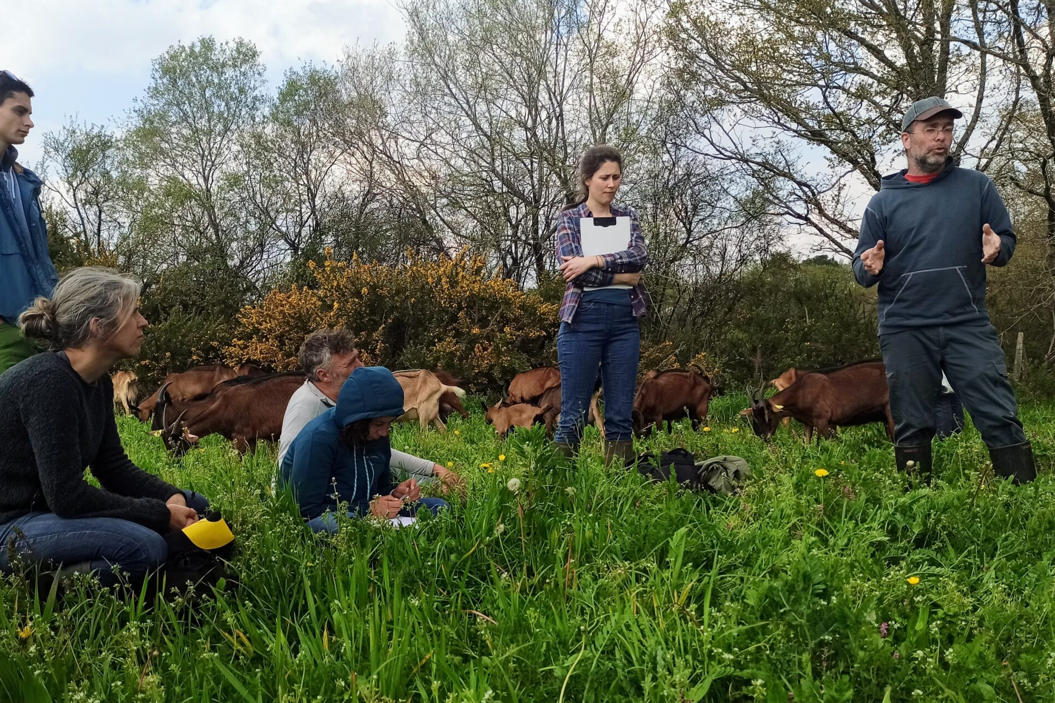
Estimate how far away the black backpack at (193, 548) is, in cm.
323.2
